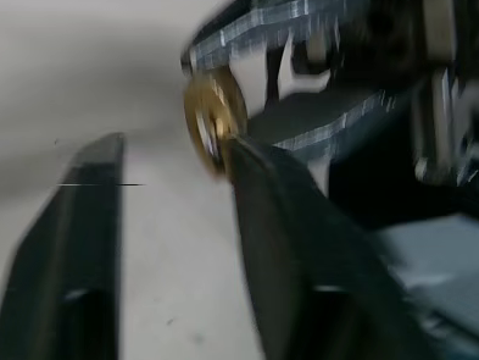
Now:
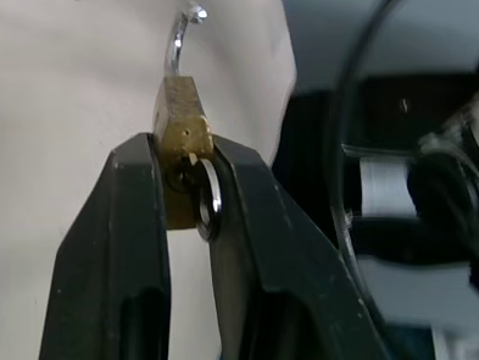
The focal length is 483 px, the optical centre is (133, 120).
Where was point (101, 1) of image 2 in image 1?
[81, 129]
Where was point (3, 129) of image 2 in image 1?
hidden
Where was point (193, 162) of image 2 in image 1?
on the gripper
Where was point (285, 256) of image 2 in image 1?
on the gripper
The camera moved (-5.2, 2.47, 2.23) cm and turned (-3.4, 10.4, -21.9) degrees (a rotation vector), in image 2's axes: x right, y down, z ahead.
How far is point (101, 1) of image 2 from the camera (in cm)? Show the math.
In image 1: (81, 129)
Lens distortion: small
Corrected for the turn = (81, 129) rotated by (3.4, -10.4, 21.9) degrees = (-3, 63)
Parallax in x = -3 - 101 = -104 px
Pixels from centre = -3 - 133 = -136 px
Depth = (focal length * move right - pixels from centre * move ahead) / parallax = (483 * (-5.2) - (-136) * 2.23) / (-104) = (-2511.6 - (-303.28)) / (-104) = -2208.32 / (-104) = 21.2 cm
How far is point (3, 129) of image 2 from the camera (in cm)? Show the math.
In image 1: hidden, so can't triangulate
Depth ≈ 14.8 cm
